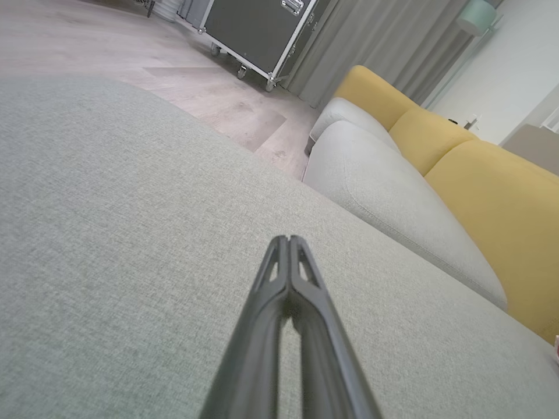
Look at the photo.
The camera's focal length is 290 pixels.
Seen from the camera, point (317, 187) lies at a depth of 83.8 centimeters.
Seen from the camera, point (483, 292) lies at a depth of 67.0 centimeters.
Seen from the camera, point (556, 265) lies at a depth of 69.5 centimeters.
Seen from the camera, point (355, 16) lies at a depth of 305.9 centimeters.
Seen from the camera, point (187, 262) lies at a depth of 19.0 centimeters.
Seen from the camera, point (450, 106) lies at a depth of 259.3 centimeters.
The distance between the lens and point (516, 167) is 105.4 centimeters.
The distance of point (483, 292) from point (556, 265) is about 23.1 centimeters.
